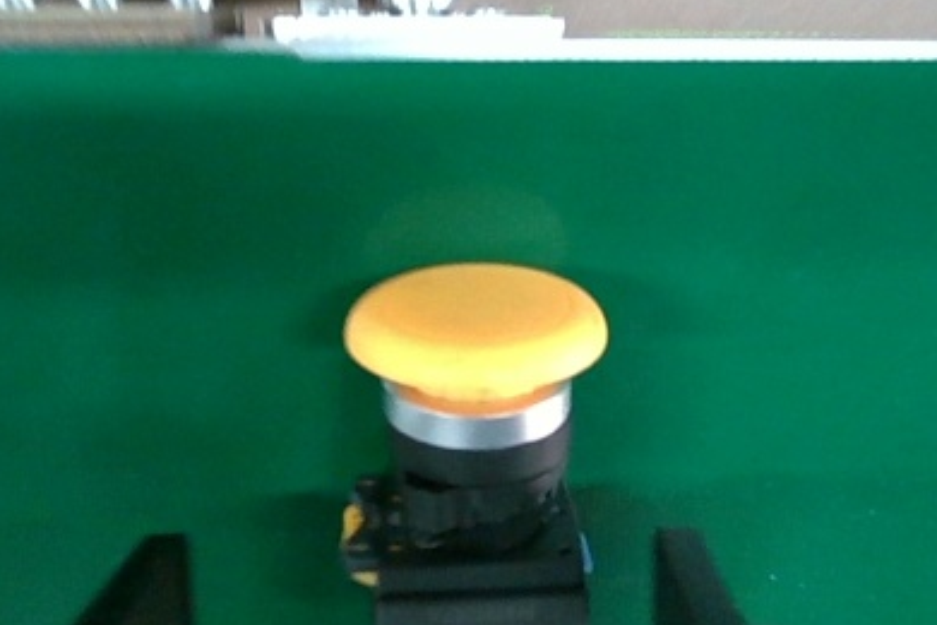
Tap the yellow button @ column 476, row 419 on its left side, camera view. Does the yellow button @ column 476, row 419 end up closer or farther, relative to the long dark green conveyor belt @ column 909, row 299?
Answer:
Closer
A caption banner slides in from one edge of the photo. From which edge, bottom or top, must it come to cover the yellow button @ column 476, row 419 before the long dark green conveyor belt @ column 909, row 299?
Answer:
Bottom
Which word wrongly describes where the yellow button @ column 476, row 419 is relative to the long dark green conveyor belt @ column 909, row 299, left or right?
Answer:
Right
